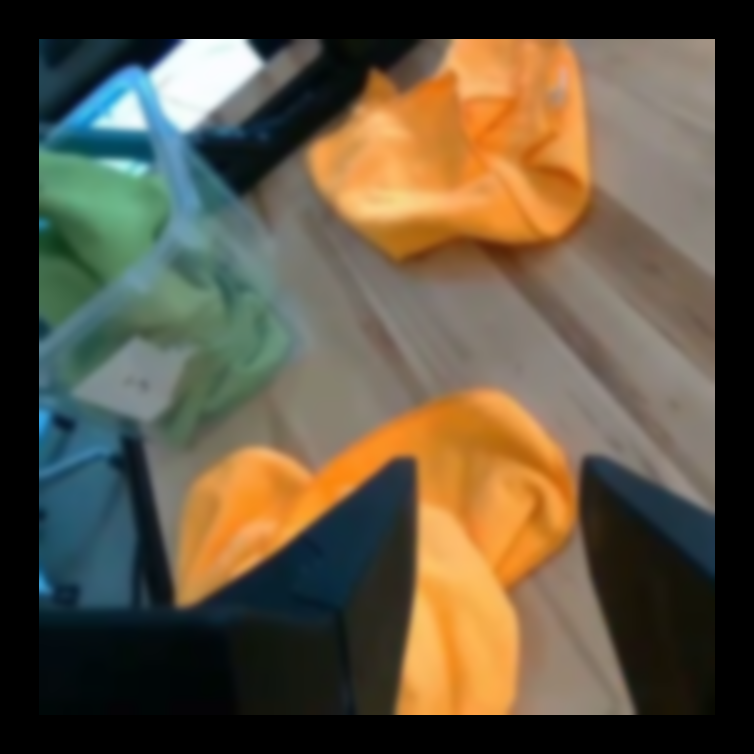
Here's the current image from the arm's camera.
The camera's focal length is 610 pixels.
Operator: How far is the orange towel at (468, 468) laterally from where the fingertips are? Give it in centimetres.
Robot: Left 0.1 centimetres.
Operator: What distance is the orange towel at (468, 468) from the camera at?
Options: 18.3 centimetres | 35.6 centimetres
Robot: 35.6 centimetres
